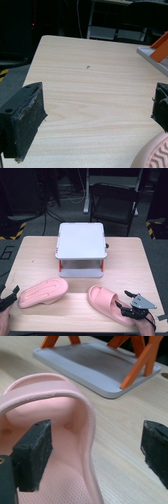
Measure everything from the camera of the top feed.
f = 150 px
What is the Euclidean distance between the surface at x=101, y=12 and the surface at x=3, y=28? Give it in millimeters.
roughly 1237 millimeters
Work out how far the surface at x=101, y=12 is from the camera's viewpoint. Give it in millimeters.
roughly 2029 millimeters
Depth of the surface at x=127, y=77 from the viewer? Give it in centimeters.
roughly 29.7 centimeters
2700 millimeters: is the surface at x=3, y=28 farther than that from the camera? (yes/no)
no
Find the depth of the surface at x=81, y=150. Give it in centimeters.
roughly 14.9 centimeters
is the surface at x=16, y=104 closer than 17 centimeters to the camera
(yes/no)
yes
